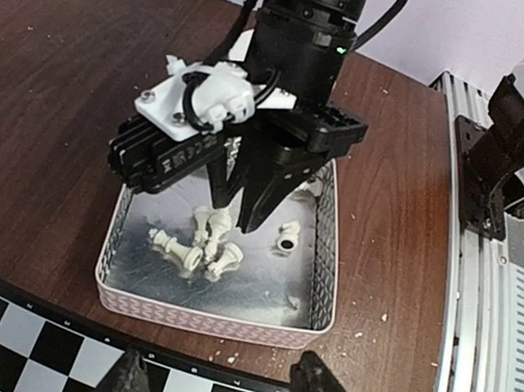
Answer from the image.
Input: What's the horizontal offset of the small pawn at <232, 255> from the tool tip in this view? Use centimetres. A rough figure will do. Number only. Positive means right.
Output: 1
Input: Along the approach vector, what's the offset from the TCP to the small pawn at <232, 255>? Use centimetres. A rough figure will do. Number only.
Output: 20
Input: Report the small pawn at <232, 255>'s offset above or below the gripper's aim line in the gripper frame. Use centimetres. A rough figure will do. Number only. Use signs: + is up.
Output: -12
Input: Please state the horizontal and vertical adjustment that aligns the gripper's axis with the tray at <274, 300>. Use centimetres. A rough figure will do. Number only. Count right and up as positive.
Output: (5, -14)
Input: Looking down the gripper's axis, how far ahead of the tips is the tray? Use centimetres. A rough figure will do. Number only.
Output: 18
